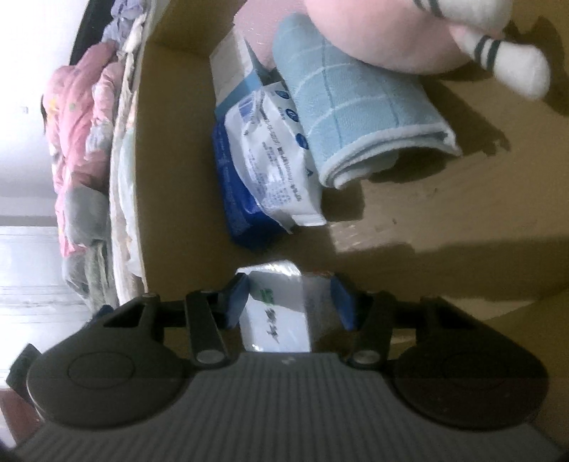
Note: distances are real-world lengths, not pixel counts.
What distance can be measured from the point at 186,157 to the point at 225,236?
0.078 meters

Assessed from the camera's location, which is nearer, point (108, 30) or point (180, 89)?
point (180, 89)

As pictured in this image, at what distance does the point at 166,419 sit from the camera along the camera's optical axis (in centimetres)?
3.6

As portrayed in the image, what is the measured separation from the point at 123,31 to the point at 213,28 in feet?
4.568

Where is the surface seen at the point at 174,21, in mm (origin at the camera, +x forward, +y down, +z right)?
(201, -208, -120)

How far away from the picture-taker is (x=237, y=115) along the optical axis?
187 mm

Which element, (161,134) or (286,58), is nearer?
(286,58)

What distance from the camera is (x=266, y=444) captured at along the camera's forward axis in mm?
33

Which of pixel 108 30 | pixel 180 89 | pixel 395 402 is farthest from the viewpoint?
pixel 108 30

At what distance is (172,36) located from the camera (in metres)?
0.222

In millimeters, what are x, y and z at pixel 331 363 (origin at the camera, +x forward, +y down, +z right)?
(56, 34, 10)

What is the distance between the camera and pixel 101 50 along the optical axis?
1.089 m

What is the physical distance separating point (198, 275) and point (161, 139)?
0.398 feet

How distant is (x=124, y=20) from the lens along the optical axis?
0.900 meters

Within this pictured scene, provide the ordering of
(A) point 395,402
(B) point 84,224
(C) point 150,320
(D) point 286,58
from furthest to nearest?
(B) point 84,224
(D) point 286,58
(C) point 150,320
(A) point 395,402

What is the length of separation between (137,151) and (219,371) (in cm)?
19.4

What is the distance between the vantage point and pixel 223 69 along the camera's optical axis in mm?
242

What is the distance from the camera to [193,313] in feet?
0.253

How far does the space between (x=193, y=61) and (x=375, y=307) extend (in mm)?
308

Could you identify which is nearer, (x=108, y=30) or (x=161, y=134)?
(x=161, y=134)

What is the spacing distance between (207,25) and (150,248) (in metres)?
0.237

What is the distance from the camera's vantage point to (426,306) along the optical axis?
0.077 metres

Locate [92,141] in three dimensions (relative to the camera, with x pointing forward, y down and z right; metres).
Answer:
(0.683, -0.260, -0.664)
